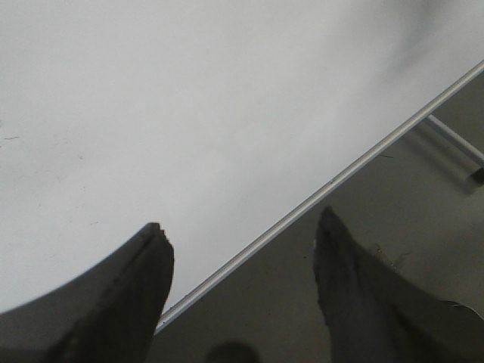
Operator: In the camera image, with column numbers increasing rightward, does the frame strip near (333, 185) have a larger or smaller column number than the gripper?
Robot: larger
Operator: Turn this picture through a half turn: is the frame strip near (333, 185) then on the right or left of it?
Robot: left
